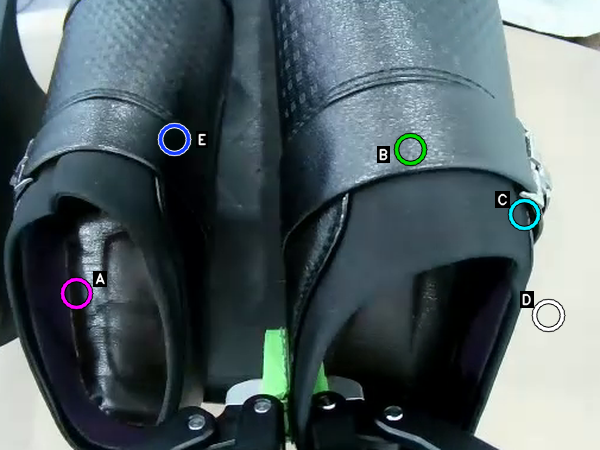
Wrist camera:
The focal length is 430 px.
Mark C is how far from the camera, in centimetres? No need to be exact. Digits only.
10
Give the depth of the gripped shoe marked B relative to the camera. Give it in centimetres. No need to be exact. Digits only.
9
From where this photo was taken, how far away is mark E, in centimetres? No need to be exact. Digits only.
14
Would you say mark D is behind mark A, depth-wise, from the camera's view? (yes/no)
Yes
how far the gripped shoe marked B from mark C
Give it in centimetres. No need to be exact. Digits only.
3
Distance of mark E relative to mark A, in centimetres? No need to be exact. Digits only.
9
